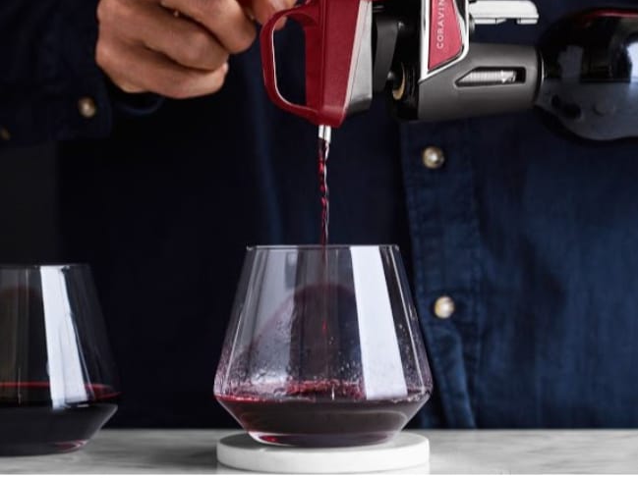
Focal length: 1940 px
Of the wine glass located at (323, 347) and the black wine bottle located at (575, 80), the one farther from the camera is the black wine bottle.
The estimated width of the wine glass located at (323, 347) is 103mm.
